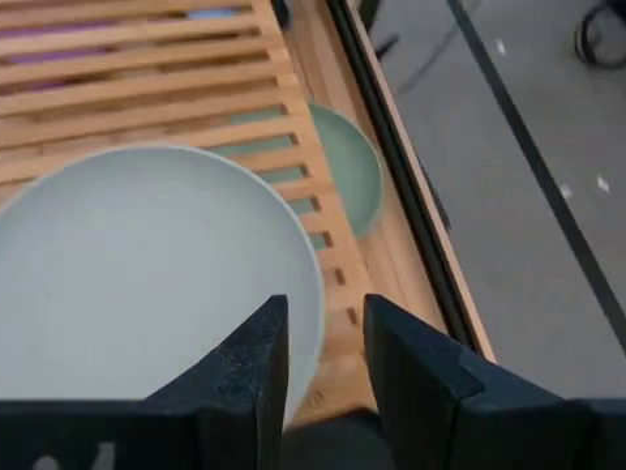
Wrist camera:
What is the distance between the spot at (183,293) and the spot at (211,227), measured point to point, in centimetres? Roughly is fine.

4 cm.

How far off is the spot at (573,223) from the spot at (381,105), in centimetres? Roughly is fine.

137 cm.

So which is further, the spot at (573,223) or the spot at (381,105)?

The spot at (573,223).

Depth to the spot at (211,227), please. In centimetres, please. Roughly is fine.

27 cm.

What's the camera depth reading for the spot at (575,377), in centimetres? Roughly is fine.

137 cm.

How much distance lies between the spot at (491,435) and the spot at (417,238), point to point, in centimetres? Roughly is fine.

44 cm.

